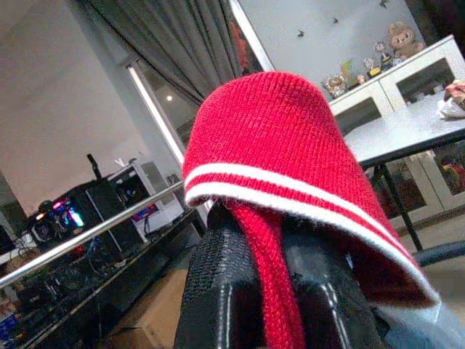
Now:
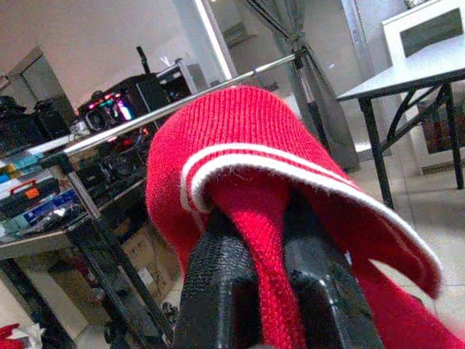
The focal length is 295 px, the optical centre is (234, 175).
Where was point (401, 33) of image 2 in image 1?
hidden
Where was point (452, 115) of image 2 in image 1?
[392, 184]
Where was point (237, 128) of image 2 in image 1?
moved
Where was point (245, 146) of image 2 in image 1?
moved
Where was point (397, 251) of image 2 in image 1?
on the gripper
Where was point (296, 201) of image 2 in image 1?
on the gripper
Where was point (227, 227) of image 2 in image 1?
on the gripper
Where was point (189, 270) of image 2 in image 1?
on the gripper
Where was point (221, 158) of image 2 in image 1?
moved
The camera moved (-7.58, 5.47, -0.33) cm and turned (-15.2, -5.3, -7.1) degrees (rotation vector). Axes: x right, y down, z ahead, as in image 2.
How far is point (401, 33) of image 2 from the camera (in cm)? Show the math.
In image 1: hidden, so can't triangulate
Estimated depth ≈ 128.4 cm
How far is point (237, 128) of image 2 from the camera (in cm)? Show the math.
In image 1: it moved, so can't triangulate
Estimated depth ≈ 7.3 cm
